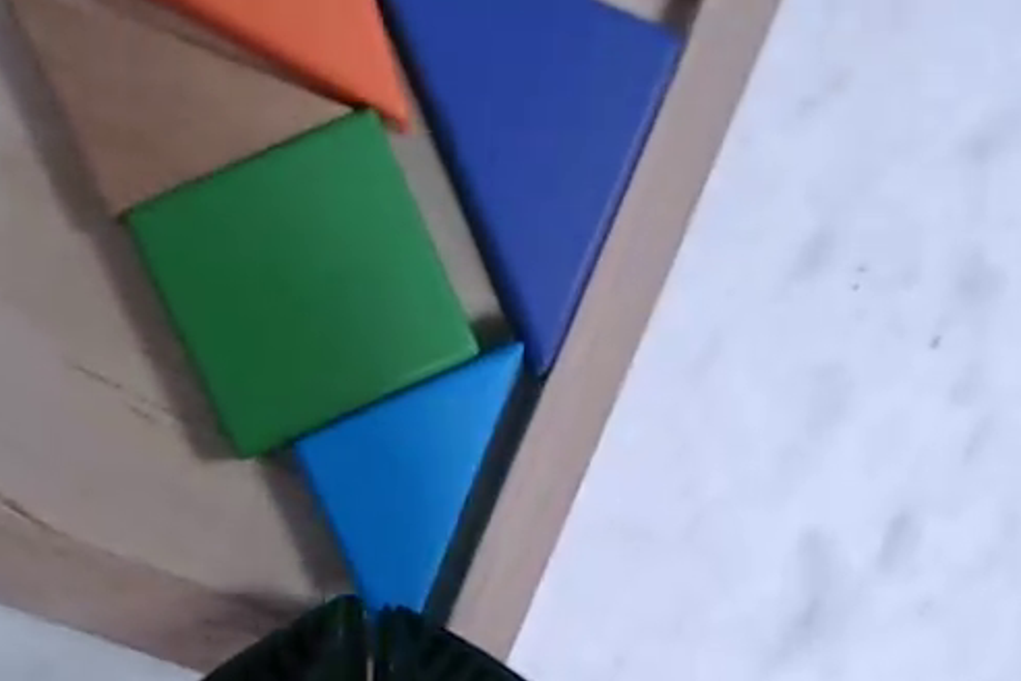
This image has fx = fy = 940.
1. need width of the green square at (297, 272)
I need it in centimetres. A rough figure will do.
3 centimetres
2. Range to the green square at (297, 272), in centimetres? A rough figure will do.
12 centimetres
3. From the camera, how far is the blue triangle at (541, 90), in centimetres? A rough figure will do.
12 centimetres
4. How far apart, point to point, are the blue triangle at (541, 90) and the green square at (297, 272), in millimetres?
39 millimetres
